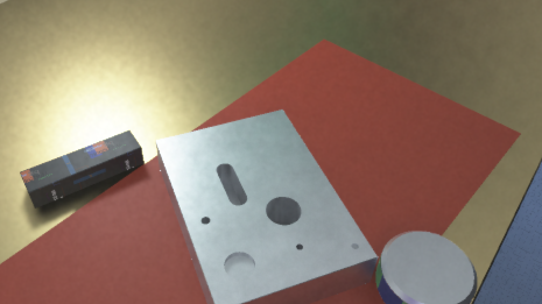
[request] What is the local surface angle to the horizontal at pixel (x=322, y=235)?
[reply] 0°.
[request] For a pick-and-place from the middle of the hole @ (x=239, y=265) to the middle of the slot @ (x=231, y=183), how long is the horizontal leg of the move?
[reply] 9.4 centimetres.
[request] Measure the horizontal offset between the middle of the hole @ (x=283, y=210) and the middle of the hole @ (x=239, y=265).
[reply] 7.4 centimetres.
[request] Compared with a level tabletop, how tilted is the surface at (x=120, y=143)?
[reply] 0°.
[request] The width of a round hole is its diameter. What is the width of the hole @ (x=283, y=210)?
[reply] 3.4 centimetres.
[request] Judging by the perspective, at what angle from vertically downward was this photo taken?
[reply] 44°.
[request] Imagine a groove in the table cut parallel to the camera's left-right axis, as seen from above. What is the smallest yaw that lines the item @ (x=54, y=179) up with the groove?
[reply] 34°.
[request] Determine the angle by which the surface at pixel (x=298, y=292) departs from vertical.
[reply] 0°.
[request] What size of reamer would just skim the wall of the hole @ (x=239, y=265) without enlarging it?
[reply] 2.8 centimetres.
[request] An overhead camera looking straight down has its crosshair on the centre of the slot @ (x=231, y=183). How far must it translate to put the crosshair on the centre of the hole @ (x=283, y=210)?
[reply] 6.1 centimetres.
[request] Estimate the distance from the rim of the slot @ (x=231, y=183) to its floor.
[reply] 3.2 centimetres.
